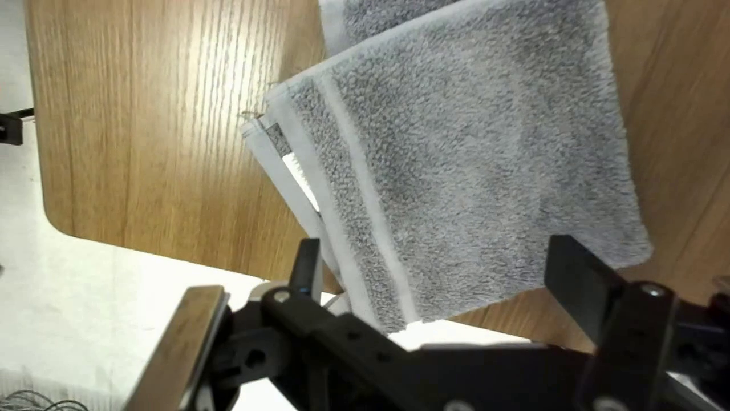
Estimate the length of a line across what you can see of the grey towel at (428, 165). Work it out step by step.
Physical size: about 17.4 cm
Endpoints: (316, 197), (619, 112)
Apparent size = sqrt((619 - 316)^2 + (197 - 112)^2) = 315 px
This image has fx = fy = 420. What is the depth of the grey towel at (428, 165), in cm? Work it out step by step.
Depth = focal length * physical size / apparent size = 420 * 17.4 / 315 = 23.2 cm
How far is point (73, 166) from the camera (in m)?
0.264
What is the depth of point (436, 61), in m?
0.218
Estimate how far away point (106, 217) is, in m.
0.277
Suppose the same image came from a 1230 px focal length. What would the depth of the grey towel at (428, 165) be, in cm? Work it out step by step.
Depth = focal length * physical size / apparent size = 1230 * 17.4 / 315 = 67.9 cm
